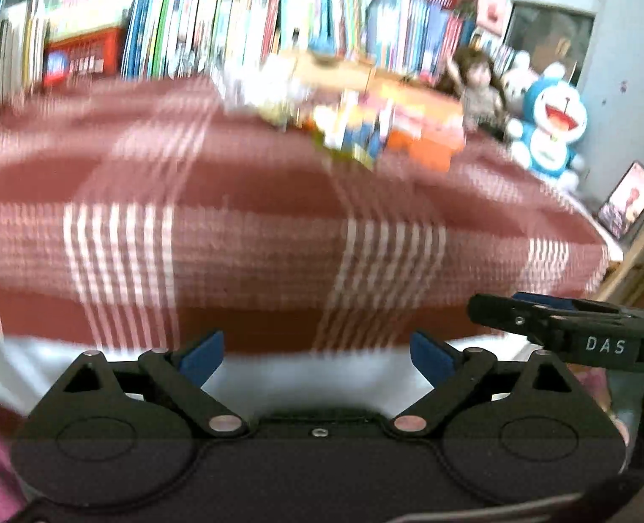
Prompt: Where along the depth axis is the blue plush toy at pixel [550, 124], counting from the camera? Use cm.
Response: 50.2 centimetres

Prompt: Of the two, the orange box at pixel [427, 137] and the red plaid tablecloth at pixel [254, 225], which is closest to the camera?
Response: the red plaid tablecloth

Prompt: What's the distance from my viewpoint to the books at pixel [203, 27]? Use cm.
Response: 55.4 centimetres

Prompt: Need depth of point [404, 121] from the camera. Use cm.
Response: 35.3 centimetres

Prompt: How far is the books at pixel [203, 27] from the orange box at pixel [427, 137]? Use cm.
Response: 60.7 centimetres

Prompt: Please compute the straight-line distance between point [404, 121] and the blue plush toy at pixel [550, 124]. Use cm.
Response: 43.9 centimetres

